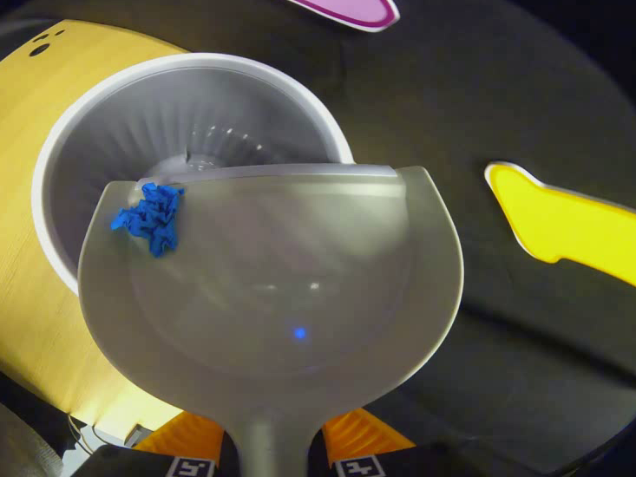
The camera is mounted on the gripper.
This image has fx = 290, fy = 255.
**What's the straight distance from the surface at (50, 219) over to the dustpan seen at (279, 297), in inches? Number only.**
5.5

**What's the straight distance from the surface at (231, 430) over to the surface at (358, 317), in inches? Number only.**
3.7

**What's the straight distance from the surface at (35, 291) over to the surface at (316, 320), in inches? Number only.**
13.8

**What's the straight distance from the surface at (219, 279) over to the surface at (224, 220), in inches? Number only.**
1.6

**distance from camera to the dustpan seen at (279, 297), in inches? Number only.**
6.0

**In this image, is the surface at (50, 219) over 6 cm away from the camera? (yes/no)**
yes

